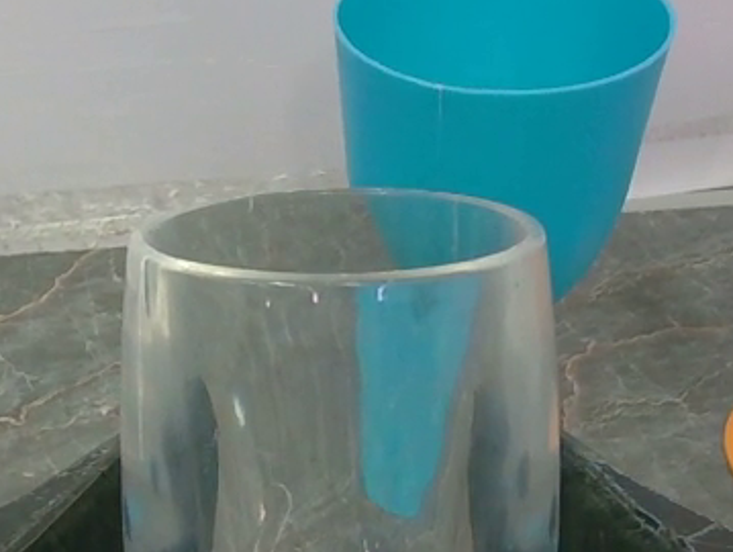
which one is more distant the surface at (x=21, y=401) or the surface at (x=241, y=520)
the surface at (x=21, y=401)
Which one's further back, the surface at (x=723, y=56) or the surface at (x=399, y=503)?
the surface at (x=723, y=56)
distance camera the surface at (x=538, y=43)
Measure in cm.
23.6 cm
